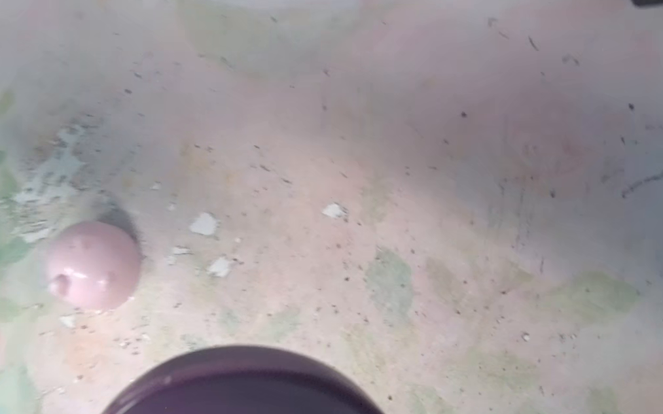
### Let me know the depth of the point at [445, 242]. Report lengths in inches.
12.8 inches

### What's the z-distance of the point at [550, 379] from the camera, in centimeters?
30.2 centimeters

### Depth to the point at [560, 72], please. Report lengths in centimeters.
34.6 centimeters

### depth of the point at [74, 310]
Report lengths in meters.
0.330 meters

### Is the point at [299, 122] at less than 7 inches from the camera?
no

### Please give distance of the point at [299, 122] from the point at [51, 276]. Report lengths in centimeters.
21.6 centimeters

